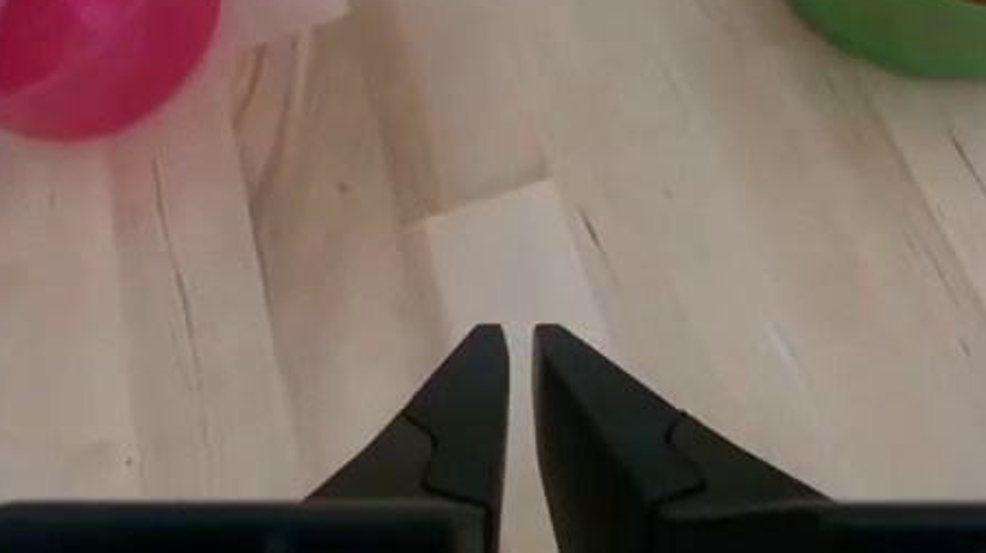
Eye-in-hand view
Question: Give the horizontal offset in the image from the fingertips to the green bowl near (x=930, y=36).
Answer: Roughly 10.6 centimeters to the right for the green bowl near (x=930, y=36).

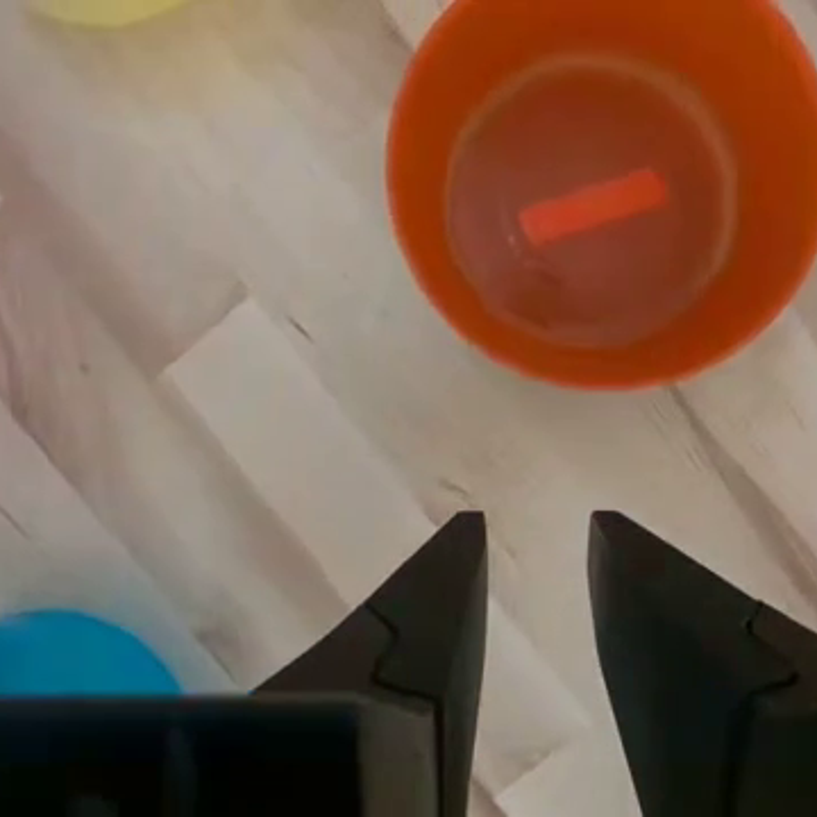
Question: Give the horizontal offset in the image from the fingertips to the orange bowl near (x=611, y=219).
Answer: Roughly 3.2 centimeters to the right for the orange bowl near (x=611, y=219).

